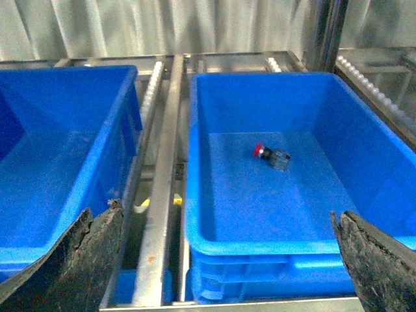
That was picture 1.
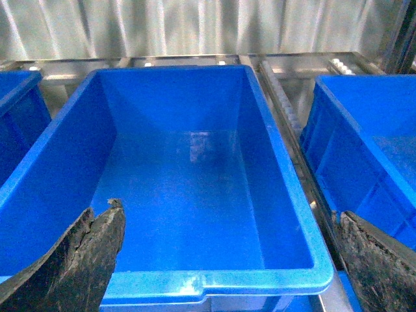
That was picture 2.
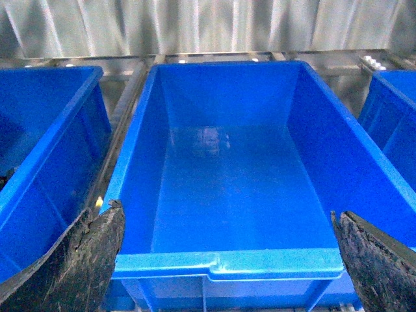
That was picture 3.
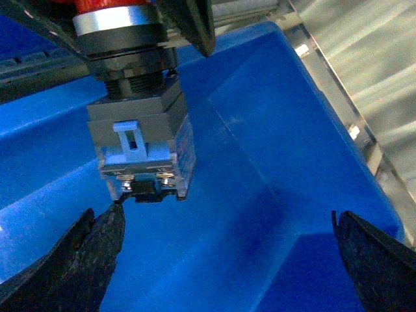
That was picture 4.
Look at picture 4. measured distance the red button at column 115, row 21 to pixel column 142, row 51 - 1.1 cm.
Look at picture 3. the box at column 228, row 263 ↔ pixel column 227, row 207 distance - 27.9 cm.
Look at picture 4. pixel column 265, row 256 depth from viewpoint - 44.0 cm.
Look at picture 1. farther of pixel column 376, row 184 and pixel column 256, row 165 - Pixel column 256, row 165.
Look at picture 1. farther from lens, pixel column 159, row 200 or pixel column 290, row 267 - Pixel column 159, row 200.
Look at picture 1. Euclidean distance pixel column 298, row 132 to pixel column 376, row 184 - 29.2 cm.
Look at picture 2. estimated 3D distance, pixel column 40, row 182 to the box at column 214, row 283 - 28.2 cm.
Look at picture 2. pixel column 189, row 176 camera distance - 57.1 cm.
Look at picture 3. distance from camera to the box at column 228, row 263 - 22.4 cm.
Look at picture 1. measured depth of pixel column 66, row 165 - 62.0 cm.
